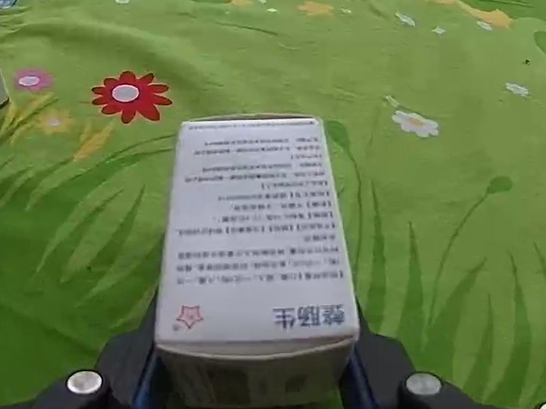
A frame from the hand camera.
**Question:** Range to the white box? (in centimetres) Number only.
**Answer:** 9.3

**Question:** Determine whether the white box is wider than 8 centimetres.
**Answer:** no

